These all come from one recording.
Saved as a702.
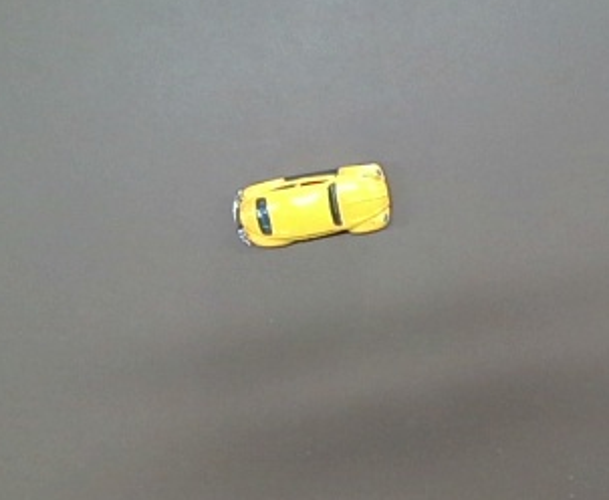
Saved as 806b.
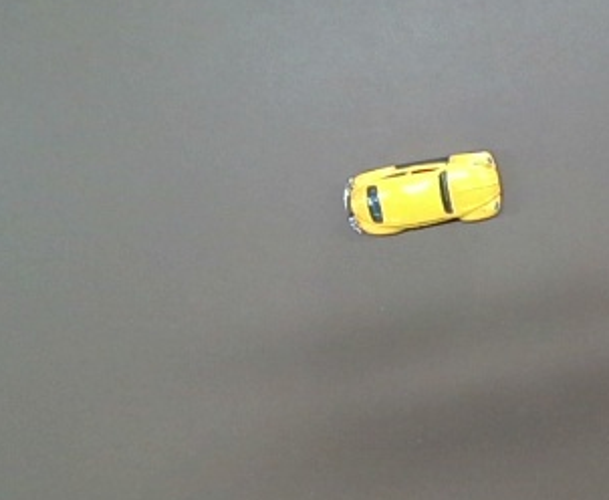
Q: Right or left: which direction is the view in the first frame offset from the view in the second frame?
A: right
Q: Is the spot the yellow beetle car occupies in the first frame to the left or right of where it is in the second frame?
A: left
